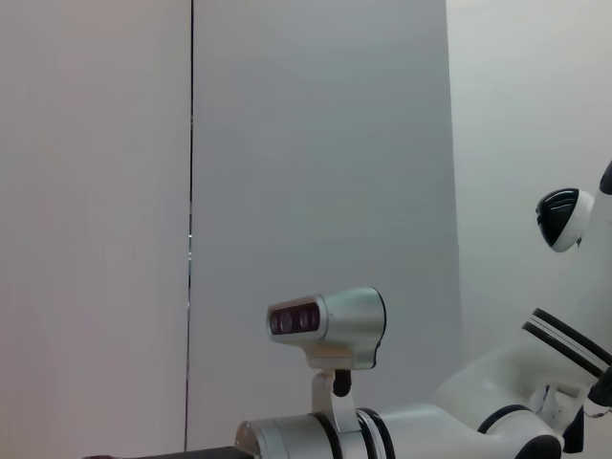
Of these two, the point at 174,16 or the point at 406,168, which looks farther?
the point at 174,16

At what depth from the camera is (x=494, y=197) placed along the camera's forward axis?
2.269 meters

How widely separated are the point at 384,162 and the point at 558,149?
1.672 m

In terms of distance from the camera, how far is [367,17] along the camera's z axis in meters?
0.858

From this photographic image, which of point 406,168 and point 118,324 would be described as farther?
point 406,168

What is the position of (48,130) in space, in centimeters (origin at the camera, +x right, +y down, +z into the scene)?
(-27.2, -11.0, 63.7)

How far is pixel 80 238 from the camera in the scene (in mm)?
671

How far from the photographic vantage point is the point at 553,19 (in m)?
2.321

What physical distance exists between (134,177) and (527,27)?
2.069 m

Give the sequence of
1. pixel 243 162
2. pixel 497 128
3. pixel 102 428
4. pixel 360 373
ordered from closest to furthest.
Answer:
pixel 102 428
pixel 360 373
pixel 243 162
pixel 497 128

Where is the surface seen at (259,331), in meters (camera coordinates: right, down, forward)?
(-0.059, 0.144, 0.843)

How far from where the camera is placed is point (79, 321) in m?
0.659

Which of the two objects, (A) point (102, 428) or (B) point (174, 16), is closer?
(A) point (102, 428)

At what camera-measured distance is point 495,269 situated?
2.227 metres

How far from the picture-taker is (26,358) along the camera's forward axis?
0.584 m

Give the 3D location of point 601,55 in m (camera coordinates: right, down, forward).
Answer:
(1.150, -0.674, 2.243)

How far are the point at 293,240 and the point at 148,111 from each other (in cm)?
27.4

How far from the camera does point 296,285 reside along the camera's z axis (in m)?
0.836

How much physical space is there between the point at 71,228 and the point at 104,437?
9.77 inches

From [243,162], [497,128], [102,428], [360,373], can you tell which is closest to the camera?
[102,428]

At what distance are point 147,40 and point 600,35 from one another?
6.655ft

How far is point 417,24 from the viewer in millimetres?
832

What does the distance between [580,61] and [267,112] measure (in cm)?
183.5
